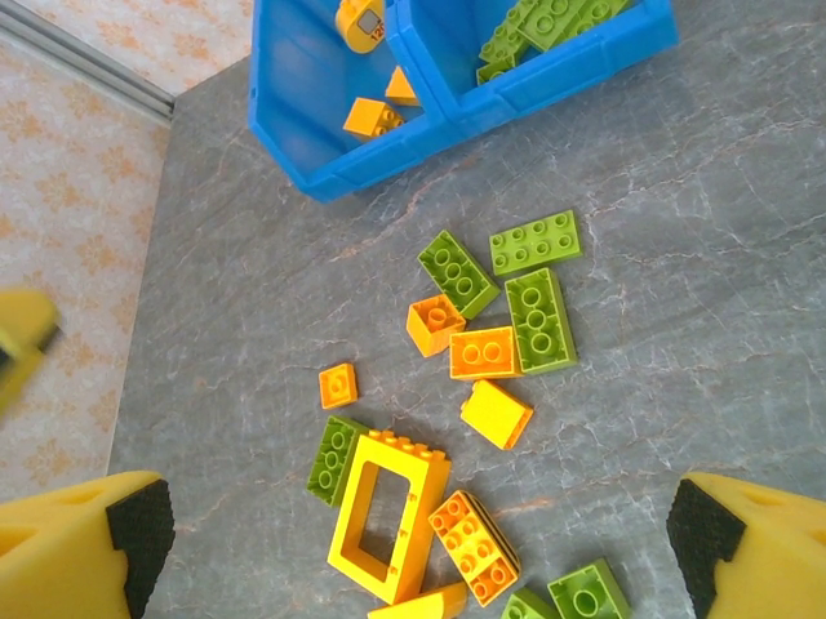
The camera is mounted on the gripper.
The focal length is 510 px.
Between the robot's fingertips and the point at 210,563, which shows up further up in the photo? The robot's fingertips.
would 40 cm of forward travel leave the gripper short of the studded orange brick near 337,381 Nope.
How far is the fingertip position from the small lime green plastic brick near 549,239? ~28.6 cm.
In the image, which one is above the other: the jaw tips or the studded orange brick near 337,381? The studded orange brick near 337,381.
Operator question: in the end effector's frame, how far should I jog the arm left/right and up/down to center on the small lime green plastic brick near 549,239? Right: 9.1 cm, down: 4.0 cm.
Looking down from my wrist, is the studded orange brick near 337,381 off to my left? Yep.
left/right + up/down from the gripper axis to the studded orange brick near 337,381 Left: 6.9 cm, down: 17.3 cm.
